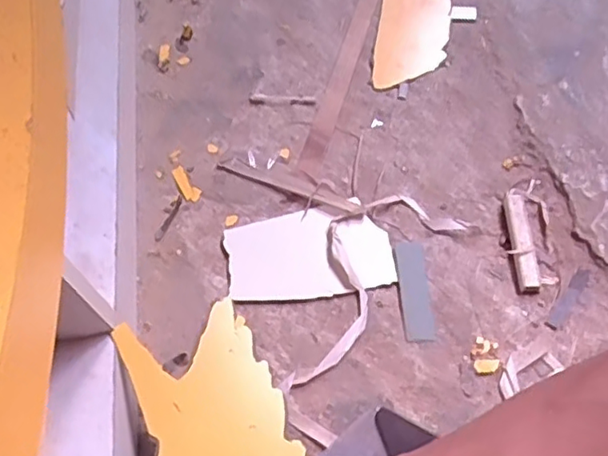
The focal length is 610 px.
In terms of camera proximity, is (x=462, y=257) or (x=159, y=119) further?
(x=159, y=119)

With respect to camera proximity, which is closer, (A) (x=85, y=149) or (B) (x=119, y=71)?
(A) (x=85, y=149)

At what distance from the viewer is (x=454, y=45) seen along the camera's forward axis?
29.58 inches

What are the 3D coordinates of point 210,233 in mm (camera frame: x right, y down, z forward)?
(-99, 6, 655)

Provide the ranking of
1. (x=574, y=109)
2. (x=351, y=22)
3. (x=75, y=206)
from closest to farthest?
(x=75, y=206) < (x=574, y=109) < (x=351, y=22)

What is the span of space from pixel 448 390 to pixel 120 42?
1.785 ft

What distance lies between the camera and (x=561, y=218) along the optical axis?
2.108ft

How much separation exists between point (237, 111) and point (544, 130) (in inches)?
14.10

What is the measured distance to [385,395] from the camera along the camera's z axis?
564mm

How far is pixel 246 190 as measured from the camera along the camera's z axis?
0.675m

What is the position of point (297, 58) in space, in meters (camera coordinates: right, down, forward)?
(-0.008, -0.214, 0.765)

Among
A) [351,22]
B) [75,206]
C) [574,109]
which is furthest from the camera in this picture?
[351,22]

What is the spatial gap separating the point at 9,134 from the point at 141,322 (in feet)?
0.923

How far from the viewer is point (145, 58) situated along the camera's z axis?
77.0cm

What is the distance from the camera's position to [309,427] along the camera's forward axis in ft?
1.800

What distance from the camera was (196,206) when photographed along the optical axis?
2.205 feet

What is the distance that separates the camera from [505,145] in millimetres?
697

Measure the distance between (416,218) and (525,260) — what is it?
12.0cm

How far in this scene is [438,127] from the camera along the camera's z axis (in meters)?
0.710

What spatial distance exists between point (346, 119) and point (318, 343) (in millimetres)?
279

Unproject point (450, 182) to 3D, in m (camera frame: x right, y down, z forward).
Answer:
(0.164, -0.051, 0.674)

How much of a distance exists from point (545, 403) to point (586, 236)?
0.379m

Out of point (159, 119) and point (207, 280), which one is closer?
point (207, 280)
